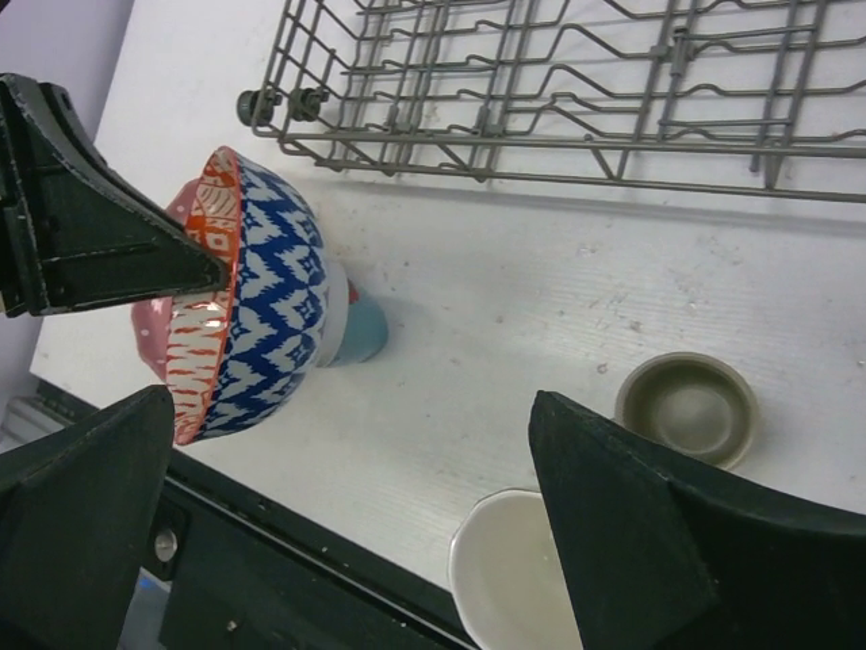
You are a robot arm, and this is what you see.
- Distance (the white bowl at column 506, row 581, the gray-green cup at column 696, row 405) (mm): 147
